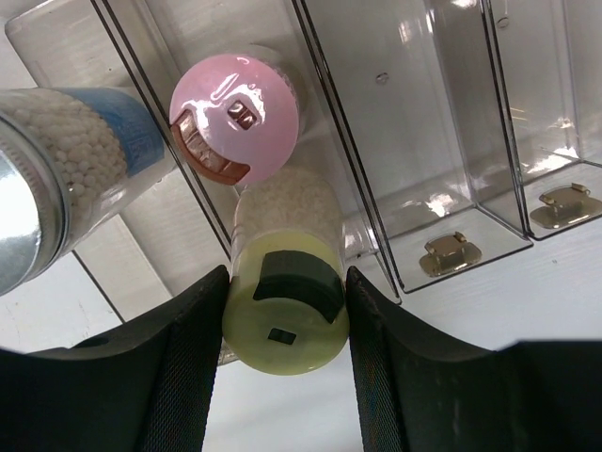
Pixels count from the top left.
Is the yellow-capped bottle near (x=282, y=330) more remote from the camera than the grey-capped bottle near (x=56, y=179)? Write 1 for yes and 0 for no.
1

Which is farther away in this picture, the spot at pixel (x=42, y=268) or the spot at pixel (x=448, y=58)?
spot at pixel (x=448, y=58)

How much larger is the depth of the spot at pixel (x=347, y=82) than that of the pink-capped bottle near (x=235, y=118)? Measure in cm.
10.2

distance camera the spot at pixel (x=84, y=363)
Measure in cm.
5.1

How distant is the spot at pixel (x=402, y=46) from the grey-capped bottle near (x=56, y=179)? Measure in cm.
20.5

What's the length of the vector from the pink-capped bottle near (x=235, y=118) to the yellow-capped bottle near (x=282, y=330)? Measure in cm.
7.7

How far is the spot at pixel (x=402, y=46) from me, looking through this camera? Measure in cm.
22.6

